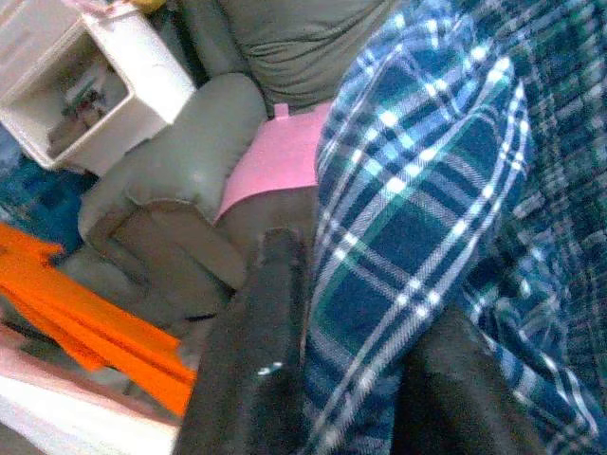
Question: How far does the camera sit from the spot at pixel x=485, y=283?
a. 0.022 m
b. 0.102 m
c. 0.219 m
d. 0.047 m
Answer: b. 0.102 m

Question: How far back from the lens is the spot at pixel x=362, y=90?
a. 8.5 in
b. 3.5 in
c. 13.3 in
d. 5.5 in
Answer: b. 3.5 in

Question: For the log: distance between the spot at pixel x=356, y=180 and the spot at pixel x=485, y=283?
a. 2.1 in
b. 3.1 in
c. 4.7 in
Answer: a. 2.1 in

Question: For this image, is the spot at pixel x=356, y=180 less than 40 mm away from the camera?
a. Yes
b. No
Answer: b. No

